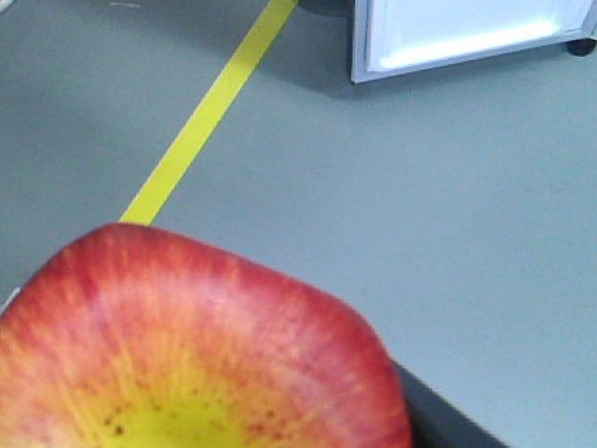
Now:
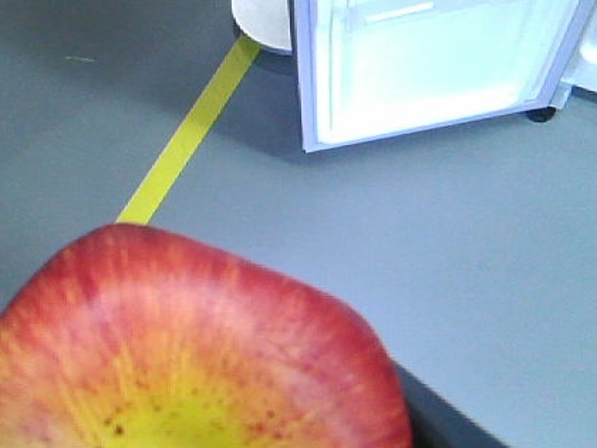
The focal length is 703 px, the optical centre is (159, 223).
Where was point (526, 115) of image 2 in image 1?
[567, 48]
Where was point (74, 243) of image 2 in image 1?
on the gripper
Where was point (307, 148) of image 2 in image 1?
[356, 79]
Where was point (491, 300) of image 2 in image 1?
[536, 221]
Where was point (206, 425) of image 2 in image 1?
moved
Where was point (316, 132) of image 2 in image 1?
[366, 61]
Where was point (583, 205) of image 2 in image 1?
out of view
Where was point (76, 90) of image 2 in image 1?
[121, 33]
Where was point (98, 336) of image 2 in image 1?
moved
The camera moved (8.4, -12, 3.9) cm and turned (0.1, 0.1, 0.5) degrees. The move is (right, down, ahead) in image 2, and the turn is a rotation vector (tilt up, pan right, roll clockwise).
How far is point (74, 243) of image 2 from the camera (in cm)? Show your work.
Match in image 1: it moves with the camera, so can't triangulate
Depth by eye ≈ 10.8 cm
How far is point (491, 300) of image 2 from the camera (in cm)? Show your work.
Match in image 1: (536, 221)
Lens distortion: small
Without the rotation = (536, 221) rotated by (-0.1, -0.1, -0.5) degrees = (534, 219)
Parallax in y = 219 - 300 = -81 px
Pixels from centre = 219 - 223 = -4 px
Depth = (focal length × move down - pixels from centre × move ahead) / parallax = (703 × (-12) - (-4) × 3.9) / (-81) = (-8436 - (-15.6)) / (-81) = -8420.4 / (-81) = 104.0 cm
